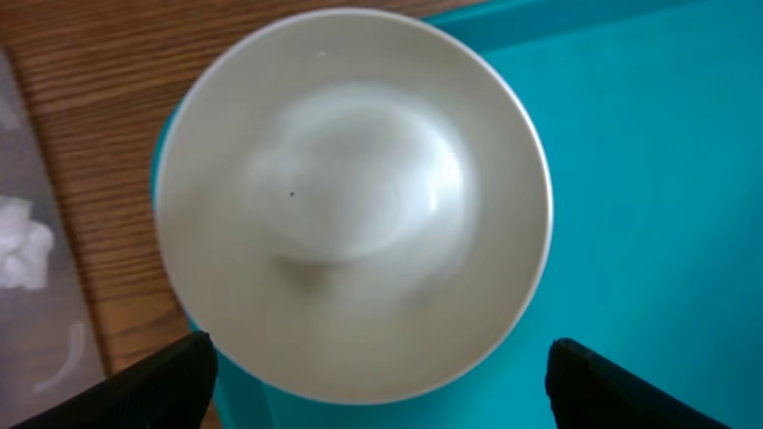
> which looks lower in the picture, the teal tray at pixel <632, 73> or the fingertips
the fingertips
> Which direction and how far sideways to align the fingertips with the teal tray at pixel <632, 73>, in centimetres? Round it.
right 10 cm
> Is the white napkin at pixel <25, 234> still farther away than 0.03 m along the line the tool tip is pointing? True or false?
true
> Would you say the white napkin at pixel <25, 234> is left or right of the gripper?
left
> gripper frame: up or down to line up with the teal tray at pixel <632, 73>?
up
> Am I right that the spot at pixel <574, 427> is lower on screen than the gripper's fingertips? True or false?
true
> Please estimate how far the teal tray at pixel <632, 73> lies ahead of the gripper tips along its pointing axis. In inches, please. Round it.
~3 in
